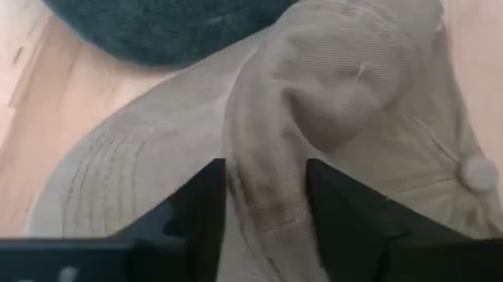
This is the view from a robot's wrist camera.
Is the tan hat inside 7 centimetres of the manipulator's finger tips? Yep
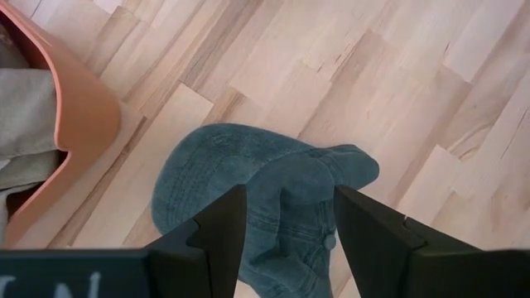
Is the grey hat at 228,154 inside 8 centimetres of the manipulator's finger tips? Nope
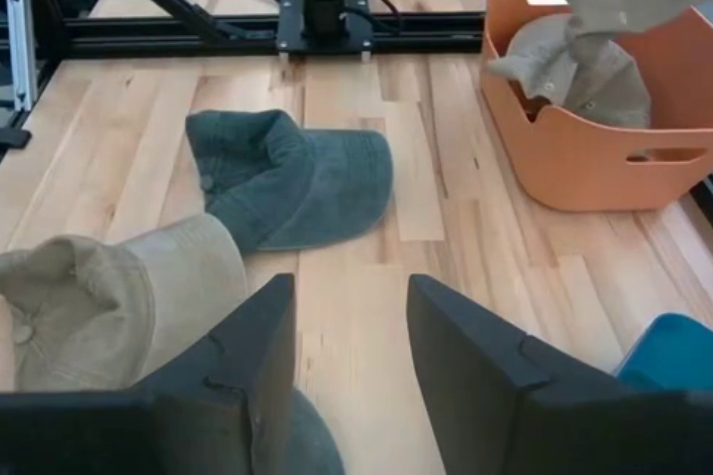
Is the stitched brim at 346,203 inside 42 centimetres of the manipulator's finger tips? Yep
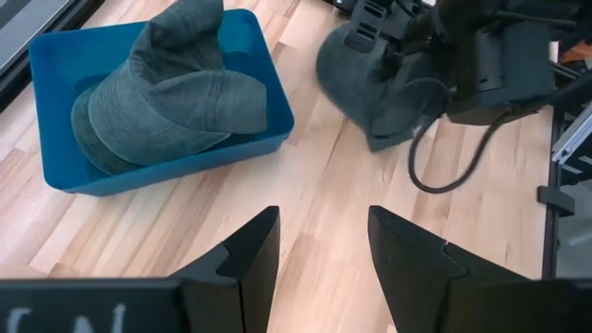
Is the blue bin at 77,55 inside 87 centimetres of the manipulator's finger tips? Yep
